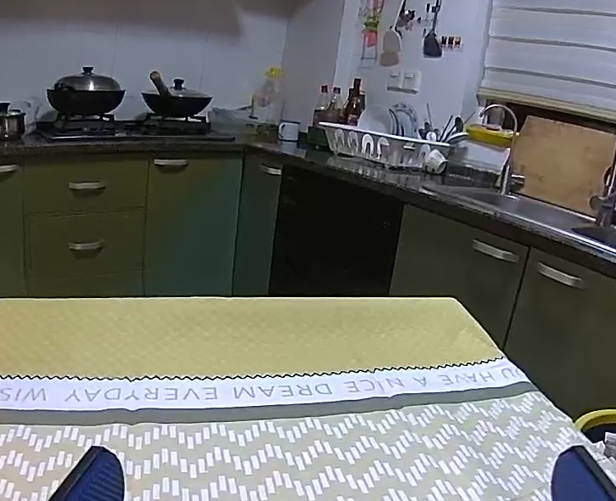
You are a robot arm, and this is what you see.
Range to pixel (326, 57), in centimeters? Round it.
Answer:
239 centimeters
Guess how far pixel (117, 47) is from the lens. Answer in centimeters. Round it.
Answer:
212 centimeters
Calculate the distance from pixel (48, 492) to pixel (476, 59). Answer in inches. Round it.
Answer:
79 inches
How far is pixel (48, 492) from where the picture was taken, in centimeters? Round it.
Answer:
31 centimeters
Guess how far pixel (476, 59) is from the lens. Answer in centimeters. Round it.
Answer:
189 centimeters
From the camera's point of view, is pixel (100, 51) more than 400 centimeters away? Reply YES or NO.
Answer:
NO
